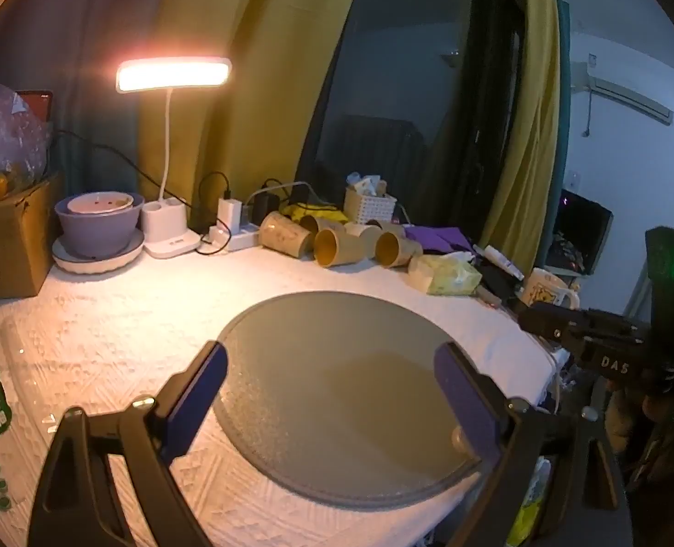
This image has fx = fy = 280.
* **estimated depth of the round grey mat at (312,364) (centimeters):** 28
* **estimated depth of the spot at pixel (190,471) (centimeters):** 14
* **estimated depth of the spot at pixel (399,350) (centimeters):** 33
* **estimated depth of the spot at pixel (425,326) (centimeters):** 39
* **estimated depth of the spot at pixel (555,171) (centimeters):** 92
